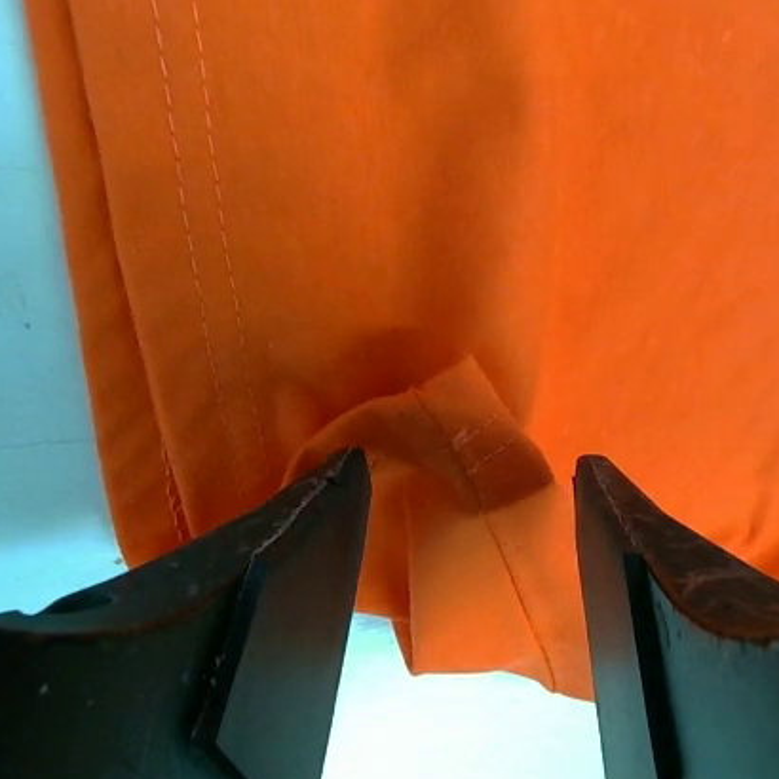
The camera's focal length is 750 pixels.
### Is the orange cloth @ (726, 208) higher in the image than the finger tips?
yes

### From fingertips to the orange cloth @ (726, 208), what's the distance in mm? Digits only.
93

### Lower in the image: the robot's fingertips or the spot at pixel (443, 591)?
the spot at pixel (443, 591)

